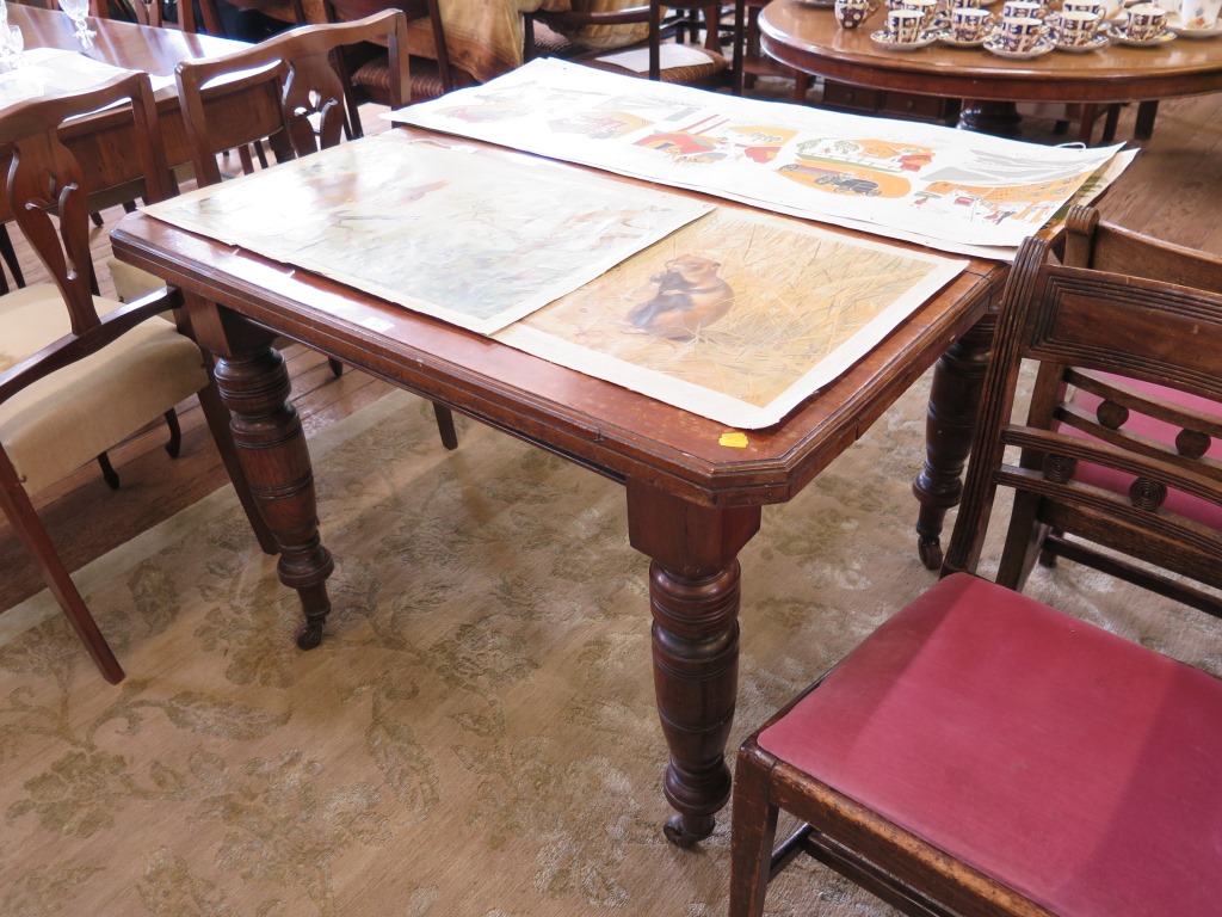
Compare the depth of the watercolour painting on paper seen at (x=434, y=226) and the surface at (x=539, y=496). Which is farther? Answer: The surface at (x=539, y=496), by depth.
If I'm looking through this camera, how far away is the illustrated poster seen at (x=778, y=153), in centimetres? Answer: Depth: 239.8 centimetres.
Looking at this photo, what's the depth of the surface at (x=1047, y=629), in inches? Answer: About 76.5 inches from the camera.
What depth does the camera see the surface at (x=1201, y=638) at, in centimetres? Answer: 270.9 centimetres from the camera.
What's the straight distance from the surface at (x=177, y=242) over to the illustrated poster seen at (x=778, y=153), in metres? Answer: Looks like 1.056 metres.
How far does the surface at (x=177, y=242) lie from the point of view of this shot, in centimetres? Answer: Roughly 217.8 centimetres.
